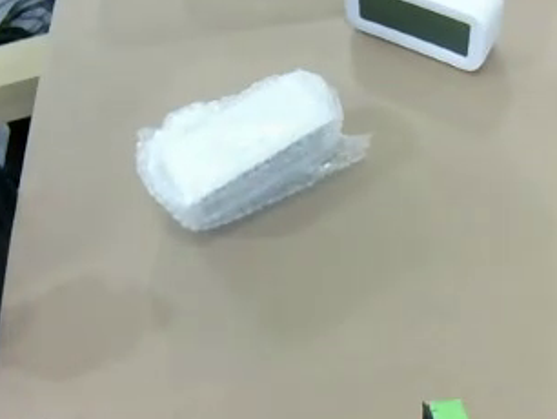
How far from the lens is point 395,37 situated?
59.0cm

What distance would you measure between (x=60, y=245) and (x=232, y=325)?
0.572 feet

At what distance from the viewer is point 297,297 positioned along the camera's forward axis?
1.627 ft

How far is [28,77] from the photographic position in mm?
1636

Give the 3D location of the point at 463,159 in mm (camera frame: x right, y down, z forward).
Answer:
(152, -42, 532)

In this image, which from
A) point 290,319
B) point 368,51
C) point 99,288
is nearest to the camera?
point 290,319

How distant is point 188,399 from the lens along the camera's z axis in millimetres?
469

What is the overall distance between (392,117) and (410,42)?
0.258ft

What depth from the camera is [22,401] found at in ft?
1.595

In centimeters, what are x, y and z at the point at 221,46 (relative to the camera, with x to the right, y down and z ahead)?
(-5.5, -16.0, 63.4)

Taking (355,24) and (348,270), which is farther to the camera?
(355,24)

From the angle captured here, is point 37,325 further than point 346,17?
No

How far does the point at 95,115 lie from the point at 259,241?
0.718ft

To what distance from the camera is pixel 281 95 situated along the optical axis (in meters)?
0.486

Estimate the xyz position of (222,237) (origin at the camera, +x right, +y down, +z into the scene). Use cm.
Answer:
(-4.4, 2.3, 53.1)

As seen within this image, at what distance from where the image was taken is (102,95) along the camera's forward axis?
2.061 feet

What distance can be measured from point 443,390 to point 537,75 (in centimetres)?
29.9

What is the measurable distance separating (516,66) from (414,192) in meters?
0.166

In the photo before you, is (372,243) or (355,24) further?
(355,24)

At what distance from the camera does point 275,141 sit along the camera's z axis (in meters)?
0.476

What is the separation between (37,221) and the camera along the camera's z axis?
56.8 centimetres

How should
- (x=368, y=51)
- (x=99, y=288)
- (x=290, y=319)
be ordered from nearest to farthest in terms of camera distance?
(x=290, y=319) → (x=99, y=288) → (x=368, y=51)

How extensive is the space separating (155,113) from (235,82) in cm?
8.0
